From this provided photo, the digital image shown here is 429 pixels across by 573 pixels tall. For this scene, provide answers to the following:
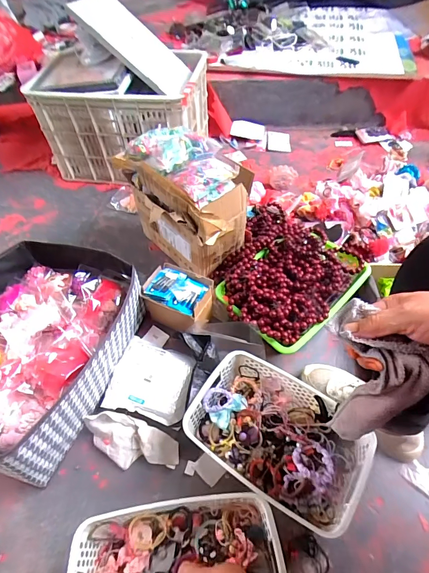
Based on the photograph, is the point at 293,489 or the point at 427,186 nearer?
the point at 293,489

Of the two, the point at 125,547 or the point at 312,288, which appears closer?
the point at 125,547

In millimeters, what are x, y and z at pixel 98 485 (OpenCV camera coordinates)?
(-213, 364, 621)

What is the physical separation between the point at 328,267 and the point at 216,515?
54.5 centimetres

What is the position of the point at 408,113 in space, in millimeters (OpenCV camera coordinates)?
(721, -643, 1261)

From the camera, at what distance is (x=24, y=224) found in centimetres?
113.4

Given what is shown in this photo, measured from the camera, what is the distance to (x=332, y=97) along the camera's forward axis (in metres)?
1.271

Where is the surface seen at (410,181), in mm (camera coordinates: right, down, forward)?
(565, -303, 977)

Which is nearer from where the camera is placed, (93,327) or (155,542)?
(155,542)

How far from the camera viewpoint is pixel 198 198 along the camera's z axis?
2.333ft

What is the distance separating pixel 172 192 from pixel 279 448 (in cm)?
53.9

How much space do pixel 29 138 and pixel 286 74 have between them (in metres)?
1.102

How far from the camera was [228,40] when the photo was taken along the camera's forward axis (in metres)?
1.469

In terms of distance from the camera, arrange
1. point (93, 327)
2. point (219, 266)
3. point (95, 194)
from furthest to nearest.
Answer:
point (95, 194)
point (219, 266)
point (93, 327)

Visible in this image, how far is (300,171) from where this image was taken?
1.235 metres

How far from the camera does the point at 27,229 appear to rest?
1120 mm

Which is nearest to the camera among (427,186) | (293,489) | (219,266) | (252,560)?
(252,560)

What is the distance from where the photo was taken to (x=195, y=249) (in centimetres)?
80.5

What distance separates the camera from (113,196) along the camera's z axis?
117.8cm

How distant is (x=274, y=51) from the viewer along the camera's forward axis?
142.4cm

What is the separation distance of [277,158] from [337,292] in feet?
2.303

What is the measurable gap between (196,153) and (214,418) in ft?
1.774

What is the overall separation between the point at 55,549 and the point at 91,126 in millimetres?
1079
